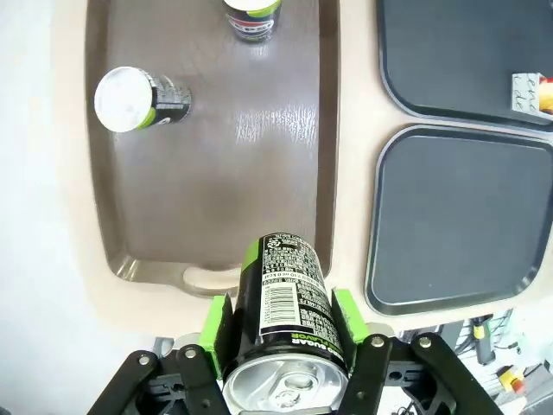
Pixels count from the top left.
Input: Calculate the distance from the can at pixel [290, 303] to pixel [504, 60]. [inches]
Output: ~16.8 in
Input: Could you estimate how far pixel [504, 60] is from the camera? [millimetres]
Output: ~300 mm
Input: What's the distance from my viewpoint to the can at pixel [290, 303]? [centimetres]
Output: ~11.4 cm
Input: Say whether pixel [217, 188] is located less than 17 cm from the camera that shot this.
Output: nope
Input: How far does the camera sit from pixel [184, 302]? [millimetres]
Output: ~415 mm
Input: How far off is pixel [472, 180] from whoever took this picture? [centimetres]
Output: ~36.2 cm
